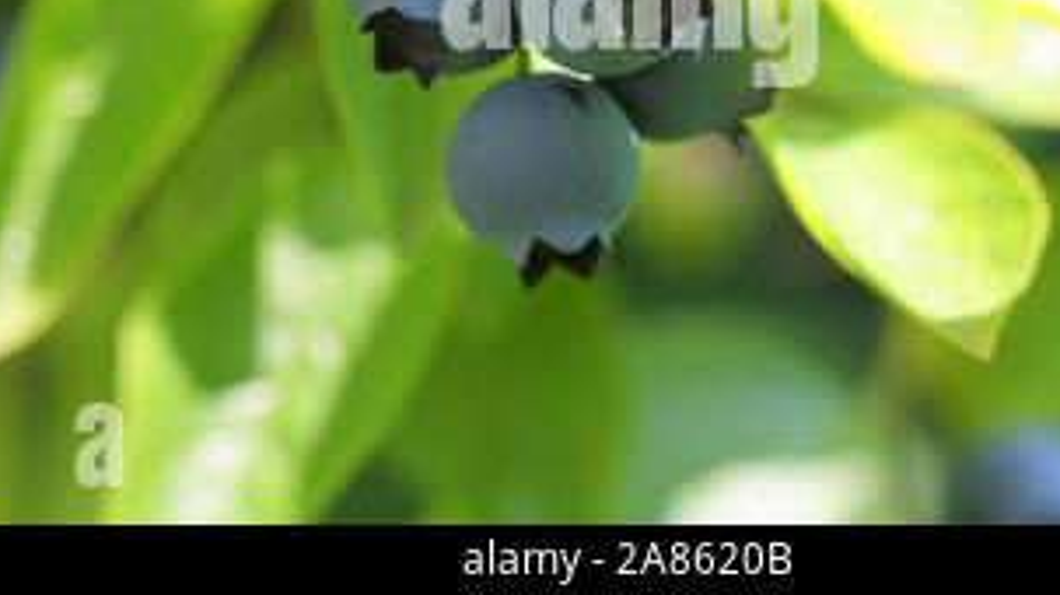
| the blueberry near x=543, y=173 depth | 18 centimetres |
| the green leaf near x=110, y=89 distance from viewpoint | 23 centimetres |
